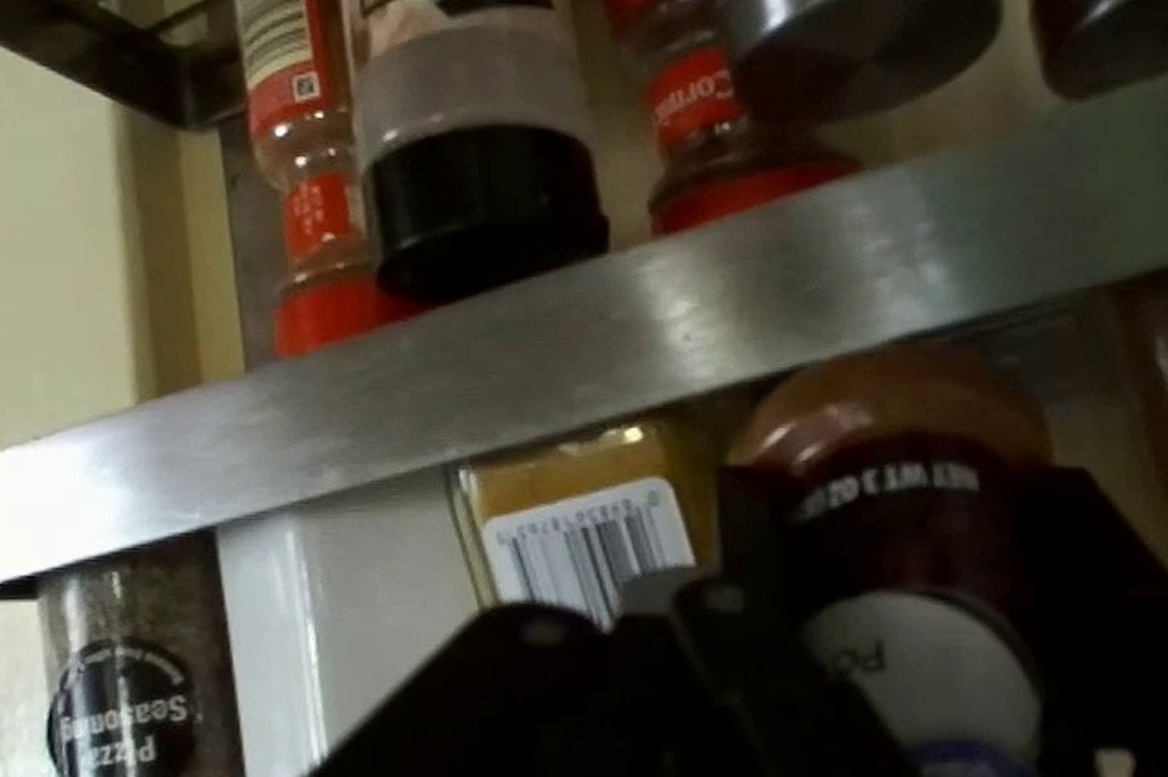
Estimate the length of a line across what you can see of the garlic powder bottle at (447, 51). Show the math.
Actual size ≈ 4.0 cm
Edges: (353, 67), (572, 30)
Size in the image = √((572 − 353)² + (67 − 30)²) = 222 px
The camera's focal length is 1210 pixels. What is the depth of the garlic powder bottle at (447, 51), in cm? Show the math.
Distance from the camera = focal length × actual size / size in the image = 1210 × 4.0 / 222 = 21.8 cm
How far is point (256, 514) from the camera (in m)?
0.202
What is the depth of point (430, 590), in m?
0.210
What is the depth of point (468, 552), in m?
0.204
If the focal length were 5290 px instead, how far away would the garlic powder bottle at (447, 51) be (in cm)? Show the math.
Distance from the camera = focal length × actual size / size in the image = 5290 × 4.0 / 222 = 95.3 cm
